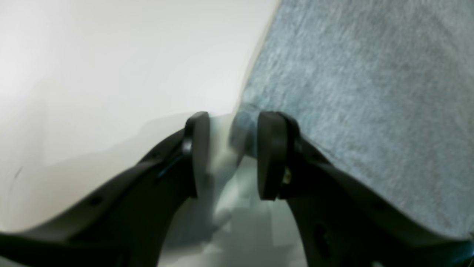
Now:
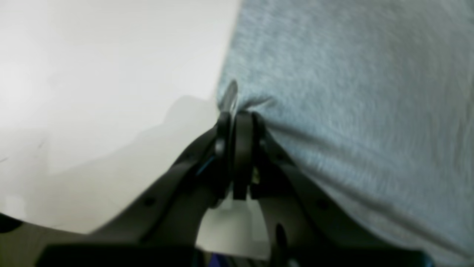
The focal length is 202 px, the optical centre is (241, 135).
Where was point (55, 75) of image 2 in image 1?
[26, 63]
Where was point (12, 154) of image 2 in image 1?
out of view
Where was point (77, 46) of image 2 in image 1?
[60, 26]
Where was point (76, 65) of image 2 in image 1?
[57, 53]
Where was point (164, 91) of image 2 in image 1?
[171, 98]
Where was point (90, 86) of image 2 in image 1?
[74, 82]
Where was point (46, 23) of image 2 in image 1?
out of view
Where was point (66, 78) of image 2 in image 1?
[41, 69]
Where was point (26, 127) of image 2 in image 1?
out of view
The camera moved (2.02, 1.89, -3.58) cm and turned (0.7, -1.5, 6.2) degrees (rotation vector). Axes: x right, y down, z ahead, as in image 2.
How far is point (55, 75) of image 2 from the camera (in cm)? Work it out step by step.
Same point in image 1: (26, 63)
Lens distortion: too large to triangulate
Depth by eye: about 14.0 cm
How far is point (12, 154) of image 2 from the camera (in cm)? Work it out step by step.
Same point in image 1: out of view, so can't triangulate
Depth by eye: about 13.7 cm
